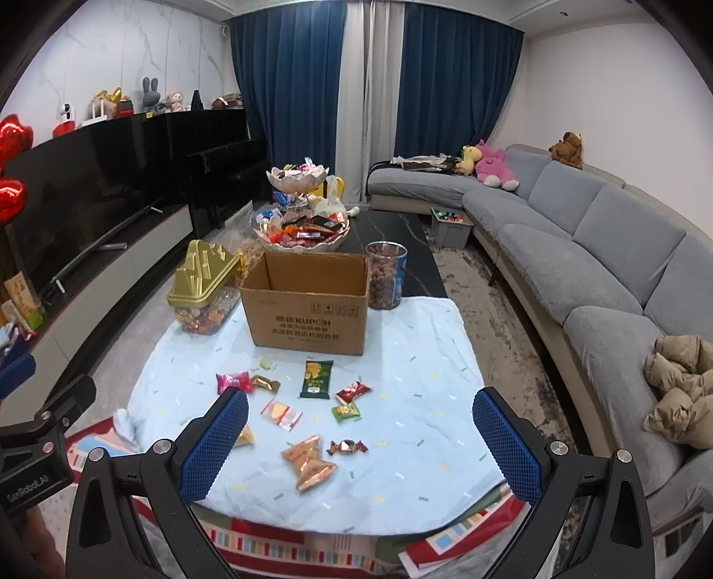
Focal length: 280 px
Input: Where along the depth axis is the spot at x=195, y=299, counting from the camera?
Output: ~50.8cm
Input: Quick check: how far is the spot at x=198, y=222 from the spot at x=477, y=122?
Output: ~272.9cm
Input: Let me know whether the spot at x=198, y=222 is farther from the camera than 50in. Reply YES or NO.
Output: YES
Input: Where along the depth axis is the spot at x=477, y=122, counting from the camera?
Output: ~213.6cm
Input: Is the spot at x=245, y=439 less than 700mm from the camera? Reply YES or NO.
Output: YES
